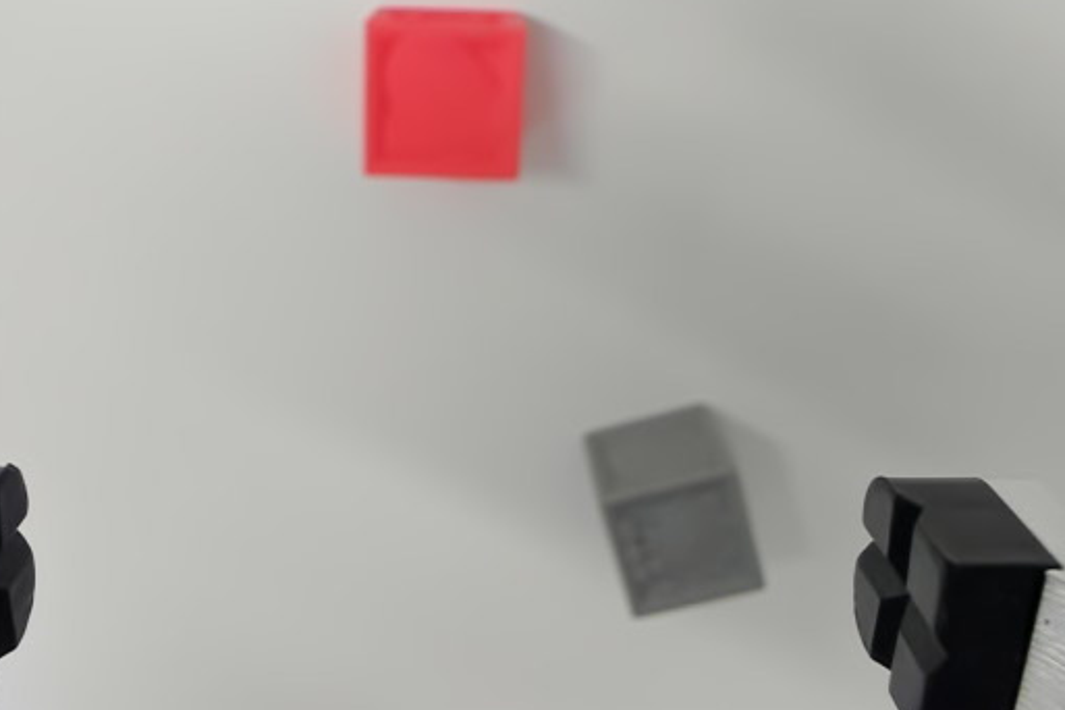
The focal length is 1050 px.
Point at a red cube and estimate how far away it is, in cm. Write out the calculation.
Pixel: (443, 65)
Edges: (369, 90), (522, 96)
Apparent size = sqrt((522 - 369)**2 + (96 - 90)**2) = 153 px
Real size ~ 5.2 cm
Distance = focal length * real size / apparent size = 1050 * 5.2 / 153 = 35.7 cm
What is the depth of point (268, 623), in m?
0.476
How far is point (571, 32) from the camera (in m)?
0.403
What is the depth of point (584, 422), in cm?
45.0
